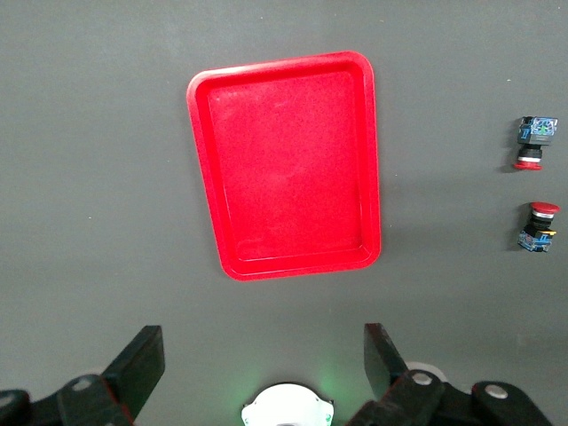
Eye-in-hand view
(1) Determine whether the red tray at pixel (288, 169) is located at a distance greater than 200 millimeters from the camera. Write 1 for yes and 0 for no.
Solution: 1
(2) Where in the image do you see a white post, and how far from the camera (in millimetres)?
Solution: I can't answer that: there isn't a white post in the photo.
